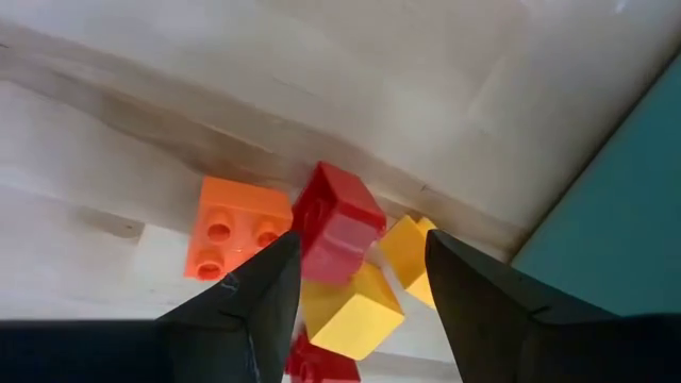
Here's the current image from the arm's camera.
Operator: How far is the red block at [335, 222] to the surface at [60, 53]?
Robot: 9.5 centimetres
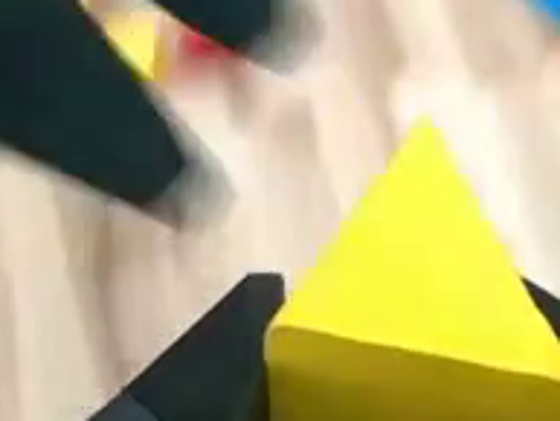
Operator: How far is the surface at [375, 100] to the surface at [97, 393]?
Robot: 21.0 centimetres
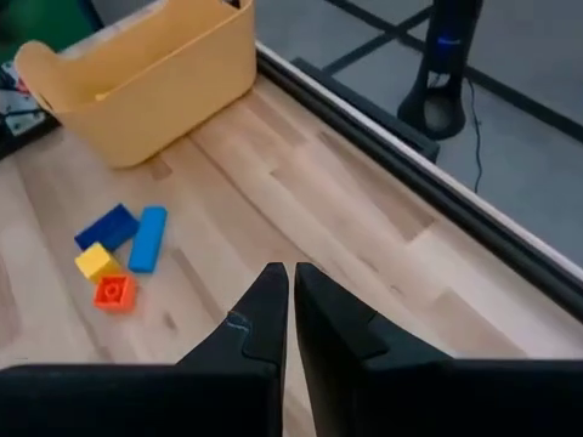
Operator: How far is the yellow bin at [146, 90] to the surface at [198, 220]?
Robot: 15.0 centimetres
